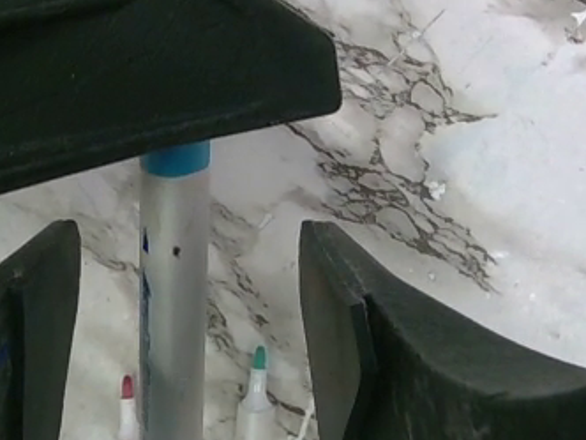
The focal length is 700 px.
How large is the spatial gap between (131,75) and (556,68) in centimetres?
17.9

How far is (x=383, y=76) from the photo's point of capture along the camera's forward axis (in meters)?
0.24

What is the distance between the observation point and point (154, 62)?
10.1 cm

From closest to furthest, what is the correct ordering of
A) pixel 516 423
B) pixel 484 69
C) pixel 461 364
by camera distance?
pixel 516 423, pixel 461 364, pixel 484 69

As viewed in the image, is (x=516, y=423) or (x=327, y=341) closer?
(x=516, y=423)

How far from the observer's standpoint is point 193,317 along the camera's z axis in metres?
0.13

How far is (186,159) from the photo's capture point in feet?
0.39

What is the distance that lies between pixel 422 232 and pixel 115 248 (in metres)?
0.11

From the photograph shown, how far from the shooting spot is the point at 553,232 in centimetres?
23.9

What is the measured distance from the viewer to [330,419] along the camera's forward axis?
11.2 cm

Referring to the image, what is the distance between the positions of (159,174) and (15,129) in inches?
1.06

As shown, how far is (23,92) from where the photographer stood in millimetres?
99

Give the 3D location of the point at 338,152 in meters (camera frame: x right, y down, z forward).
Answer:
(0.015, -0.024, 0.243)

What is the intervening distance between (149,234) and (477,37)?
0.518 feet

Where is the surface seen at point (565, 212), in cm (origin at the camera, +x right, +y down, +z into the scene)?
(8.9, -0.3, 23.9)

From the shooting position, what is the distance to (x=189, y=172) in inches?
4.73

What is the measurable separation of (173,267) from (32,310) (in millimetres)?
31

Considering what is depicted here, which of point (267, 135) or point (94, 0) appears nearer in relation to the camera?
point (94, 0)

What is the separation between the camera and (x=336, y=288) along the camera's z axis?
0.342 feet

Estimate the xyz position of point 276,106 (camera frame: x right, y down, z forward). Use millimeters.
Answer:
(-3, -18, 108)

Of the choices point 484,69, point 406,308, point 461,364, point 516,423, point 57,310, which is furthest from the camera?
point 484,69

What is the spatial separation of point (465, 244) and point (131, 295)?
0.12m

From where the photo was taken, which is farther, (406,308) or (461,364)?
(406,308)
